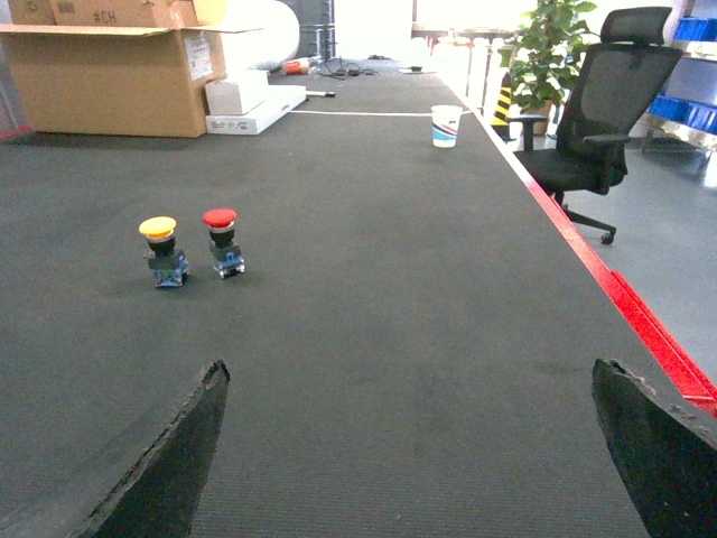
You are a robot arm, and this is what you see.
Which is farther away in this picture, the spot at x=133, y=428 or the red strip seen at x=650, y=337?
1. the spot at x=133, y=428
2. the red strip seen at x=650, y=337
2. the red strip seen at x=650, y=337

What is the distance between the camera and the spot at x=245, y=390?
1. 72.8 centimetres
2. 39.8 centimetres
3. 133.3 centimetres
2. 39.8 centimetres

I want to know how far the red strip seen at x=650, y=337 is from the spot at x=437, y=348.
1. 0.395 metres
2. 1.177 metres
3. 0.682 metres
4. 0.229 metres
4. 0.229 metres

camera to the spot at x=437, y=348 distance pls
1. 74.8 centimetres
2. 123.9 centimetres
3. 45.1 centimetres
3. 45.1 centimetres

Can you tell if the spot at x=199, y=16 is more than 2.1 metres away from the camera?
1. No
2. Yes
1. No

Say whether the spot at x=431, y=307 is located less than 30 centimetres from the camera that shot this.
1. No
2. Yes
1. No

